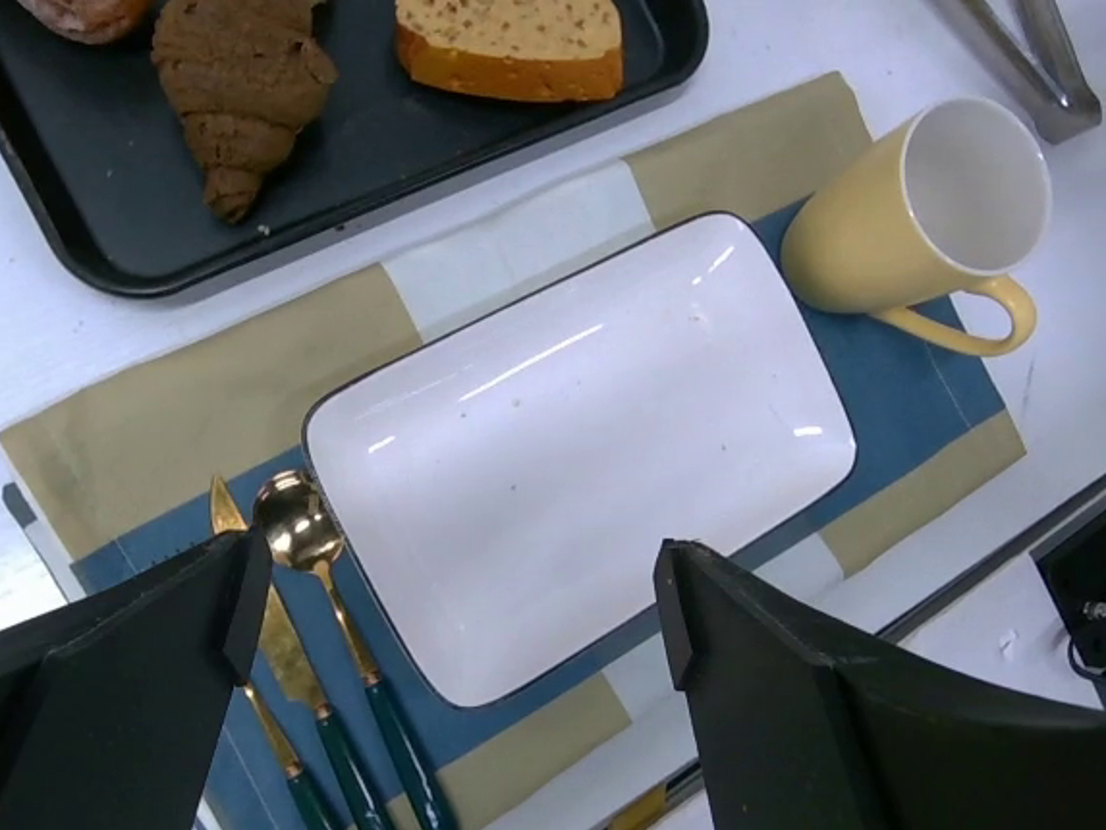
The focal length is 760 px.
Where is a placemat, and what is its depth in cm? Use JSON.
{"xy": [163, 427], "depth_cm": 32.7}
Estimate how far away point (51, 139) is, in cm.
33.2
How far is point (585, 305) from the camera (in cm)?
36.6
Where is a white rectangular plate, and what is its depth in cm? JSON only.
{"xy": [585, 444], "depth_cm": 36.9}
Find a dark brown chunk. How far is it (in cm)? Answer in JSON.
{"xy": [240, 99], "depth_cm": 31.4}
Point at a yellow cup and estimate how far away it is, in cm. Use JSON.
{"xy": [875, 232], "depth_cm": 33.7}
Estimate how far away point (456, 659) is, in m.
0.34
